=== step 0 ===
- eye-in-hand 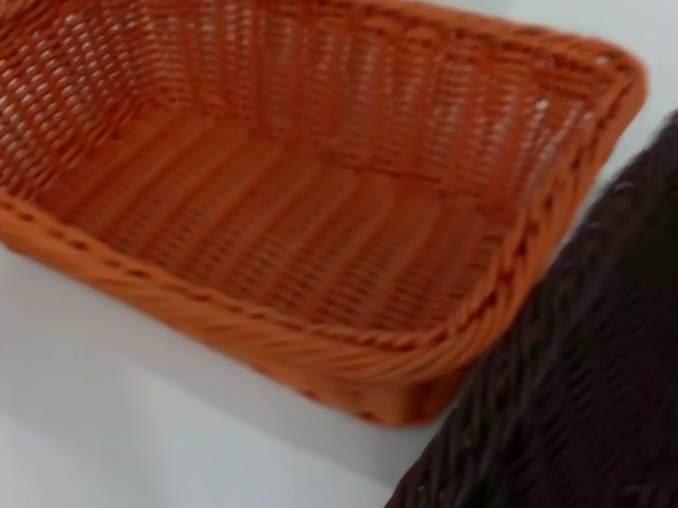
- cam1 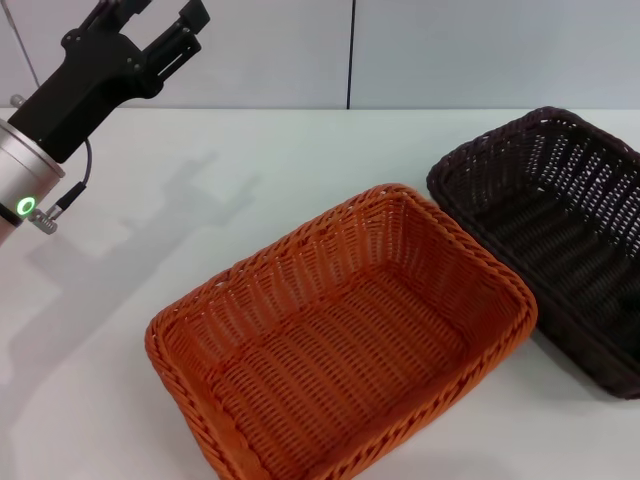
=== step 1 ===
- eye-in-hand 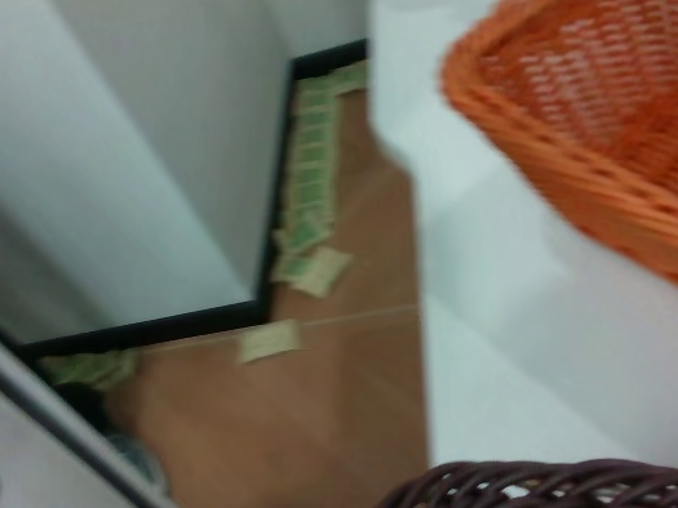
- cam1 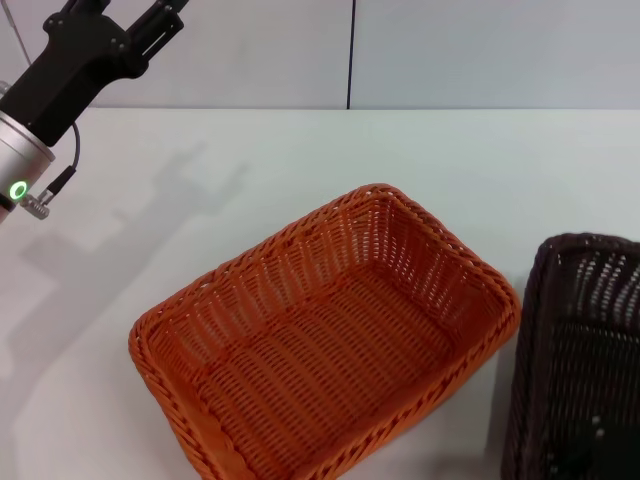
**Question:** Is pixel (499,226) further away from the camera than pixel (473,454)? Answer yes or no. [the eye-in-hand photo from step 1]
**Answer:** Yes

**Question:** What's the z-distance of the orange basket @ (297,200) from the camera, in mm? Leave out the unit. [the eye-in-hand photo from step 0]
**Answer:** 395

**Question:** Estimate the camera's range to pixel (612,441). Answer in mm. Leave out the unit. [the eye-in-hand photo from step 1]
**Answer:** 284

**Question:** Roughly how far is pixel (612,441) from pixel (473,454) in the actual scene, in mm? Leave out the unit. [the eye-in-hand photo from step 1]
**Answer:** 51

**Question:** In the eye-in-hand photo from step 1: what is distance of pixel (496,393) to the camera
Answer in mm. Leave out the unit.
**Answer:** 316

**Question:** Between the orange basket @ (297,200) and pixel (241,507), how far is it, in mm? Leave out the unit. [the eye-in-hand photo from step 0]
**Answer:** 160

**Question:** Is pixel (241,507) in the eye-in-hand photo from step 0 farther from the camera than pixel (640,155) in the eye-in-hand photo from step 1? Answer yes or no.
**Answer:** No

